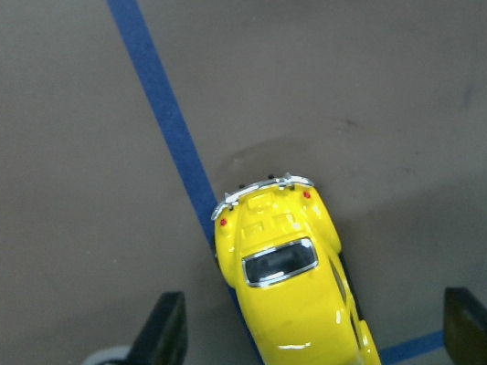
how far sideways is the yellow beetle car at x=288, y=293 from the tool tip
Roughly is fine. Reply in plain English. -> Something like 0.01 m left.
